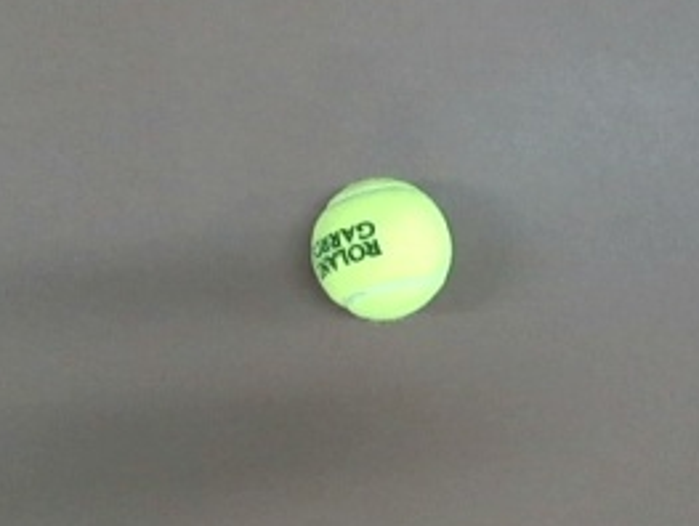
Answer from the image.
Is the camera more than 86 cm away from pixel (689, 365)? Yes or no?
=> no
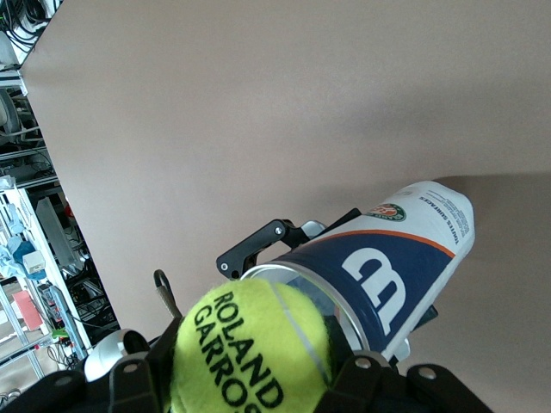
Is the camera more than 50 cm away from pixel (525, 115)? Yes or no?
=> no
